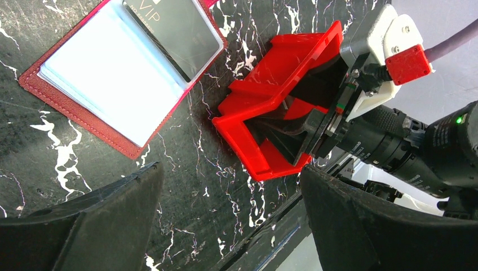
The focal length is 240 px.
how far forward along the gripper's axis is the dark credit card relative to the finger tips
(in m) Return JSON.
=> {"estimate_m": 0.130}
From the jaws, how far left or right is the dark credit card (m)? Return JSON. Positive means right.
=> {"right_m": -0.054}
